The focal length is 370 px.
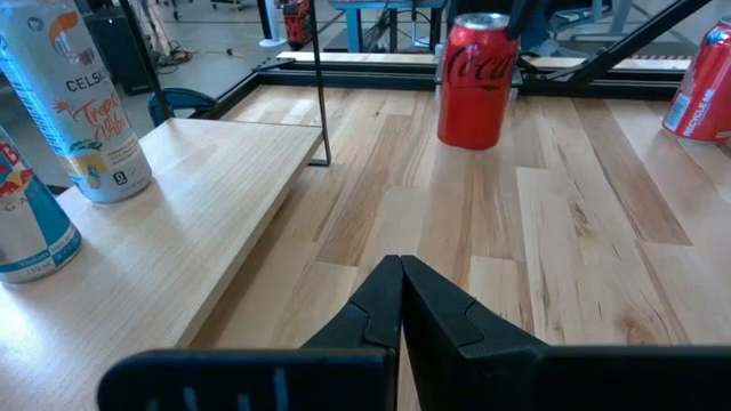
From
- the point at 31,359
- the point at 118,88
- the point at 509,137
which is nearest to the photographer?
the point at 31,359

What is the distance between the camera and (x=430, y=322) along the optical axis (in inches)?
2.87

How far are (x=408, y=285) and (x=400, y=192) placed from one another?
294 millimetres

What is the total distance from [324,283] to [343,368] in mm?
259

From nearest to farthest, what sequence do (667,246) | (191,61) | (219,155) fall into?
(667,246) < (219,155) < (191,61)

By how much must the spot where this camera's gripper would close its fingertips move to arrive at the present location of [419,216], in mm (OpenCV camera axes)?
(38, -12, 237)

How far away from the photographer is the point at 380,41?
2.225 m

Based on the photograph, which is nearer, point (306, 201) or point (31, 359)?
point (31, 359)

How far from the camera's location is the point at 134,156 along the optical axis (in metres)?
0.308

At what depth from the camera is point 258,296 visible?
0.282m

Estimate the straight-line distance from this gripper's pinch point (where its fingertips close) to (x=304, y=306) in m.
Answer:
0.180

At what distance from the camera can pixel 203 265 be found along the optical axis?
0.821ft

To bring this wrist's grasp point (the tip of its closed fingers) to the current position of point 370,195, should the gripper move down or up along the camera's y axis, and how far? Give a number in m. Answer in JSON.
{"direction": "up", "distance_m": 0.032}

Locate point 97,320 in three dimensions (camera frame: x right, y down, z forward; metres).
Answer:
(-0.161, 0.066, 0.218)

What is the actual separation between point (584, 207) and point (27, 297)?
43.7 cm

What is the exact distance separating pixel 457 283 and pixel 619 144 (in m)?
0.301

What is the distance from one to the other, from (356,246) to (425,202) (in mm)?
86

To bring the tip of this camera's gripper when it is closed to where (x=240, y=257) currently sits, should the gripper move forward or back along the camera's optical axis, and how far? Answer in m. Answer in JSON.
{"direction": "forward", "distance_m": 0.152}

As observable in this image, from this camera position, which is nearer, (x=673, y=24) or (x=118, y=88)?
(x=673, y=24)

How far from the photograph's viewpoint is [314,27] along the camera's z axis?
1.126 ft

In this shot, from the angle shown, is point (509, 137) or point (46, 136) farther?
point (509, 137)

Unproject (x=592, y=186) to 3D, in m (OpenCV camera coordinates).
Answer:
(0.224, -0.022, 0.367)

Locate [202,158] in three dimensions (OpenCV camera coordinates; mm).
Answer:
(-162, -50, 363)

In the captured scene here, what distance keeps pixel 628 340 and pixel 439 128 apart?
287mm

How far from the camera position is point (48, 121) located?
26.2 centimetres

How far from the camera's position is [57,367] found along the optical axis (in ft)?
0.638

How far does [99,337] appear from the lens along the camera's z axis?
208 millimetres
